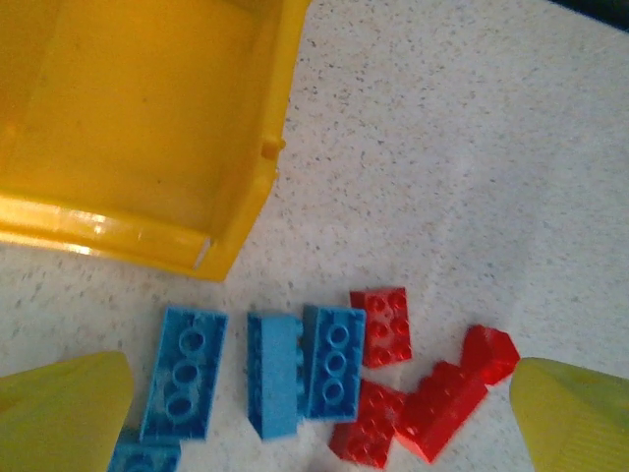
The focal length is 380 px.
the yellow bin at pixel (246, 206) distance from fingertips: 0.09 metres
